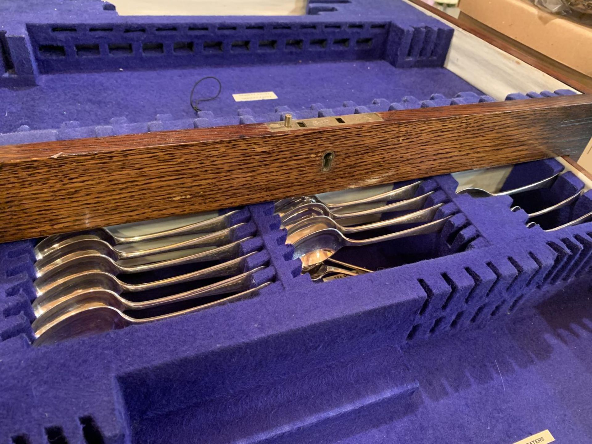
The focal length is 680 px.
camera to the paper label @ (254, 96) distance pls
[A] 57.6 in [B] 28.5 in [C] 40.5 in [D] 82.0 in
[B]
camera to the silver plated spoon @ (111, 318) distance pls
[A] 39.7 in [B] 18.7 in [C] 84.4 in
[B]
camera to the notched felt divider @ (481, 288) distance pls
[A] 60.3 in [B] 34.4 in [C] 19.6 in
[C]
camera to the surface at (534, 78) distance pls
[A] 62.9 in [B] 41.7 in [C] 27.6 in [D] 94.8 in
[C]
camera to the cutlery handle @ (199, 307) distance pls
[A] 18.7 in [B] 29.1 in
[A]
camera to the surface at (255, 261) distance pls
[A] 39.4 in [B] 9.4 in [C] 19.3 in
[C]
